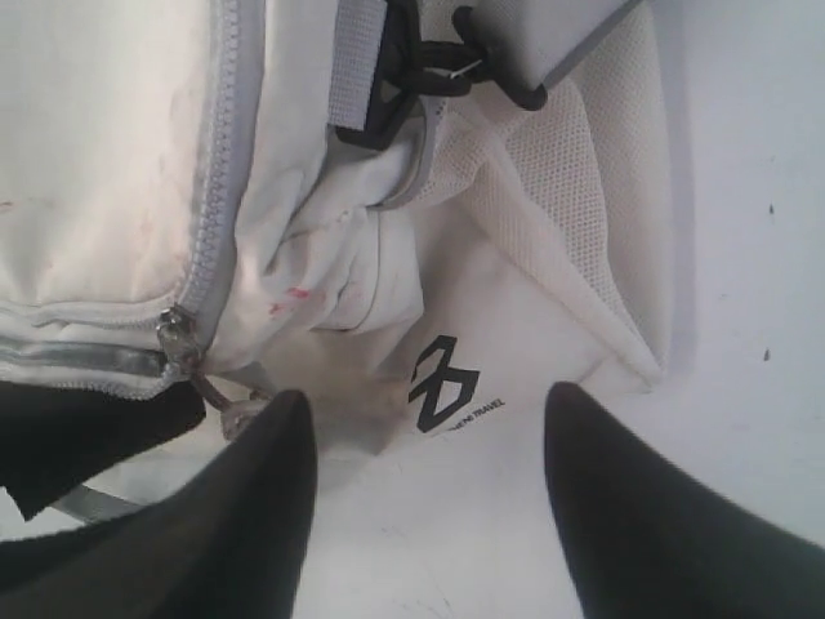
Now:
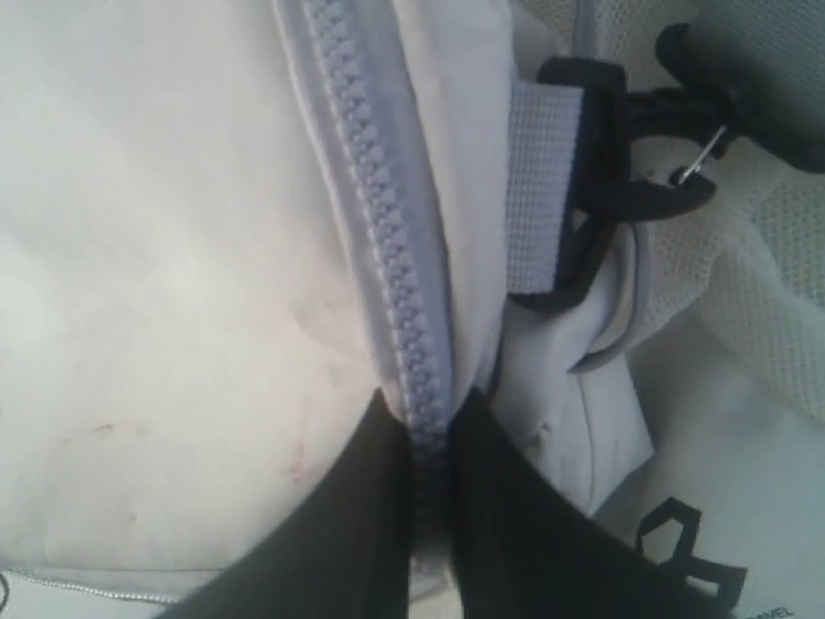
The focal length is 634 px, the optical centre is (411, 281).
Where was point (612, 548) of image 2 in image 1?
on the gripper
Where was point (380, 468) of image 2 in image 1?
on the gripper
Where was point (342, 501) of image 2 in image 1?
on the gripper
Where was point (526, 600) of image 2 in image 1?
on the gripper
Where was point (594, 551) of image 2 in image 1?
on the gripper
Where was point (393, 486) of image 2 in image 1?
on the gripper
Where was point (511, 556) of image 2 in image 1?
on the gripper
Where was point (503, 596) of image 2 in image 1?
on the gripper
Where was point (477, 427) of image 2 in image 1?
on the gripper
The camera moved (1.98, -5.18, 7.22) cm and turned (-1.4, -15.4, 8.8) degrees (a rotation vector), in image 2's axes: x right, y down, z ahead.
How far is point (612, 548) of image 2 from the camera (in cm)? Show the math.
In image 1: it moves with the camera, so can't triangulate
Depth: about 6.9 cm
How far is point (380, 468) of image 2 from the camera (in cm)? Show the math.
In image 1: it moves with the camera, so can't triangulate
Depth: about 8.7 cm
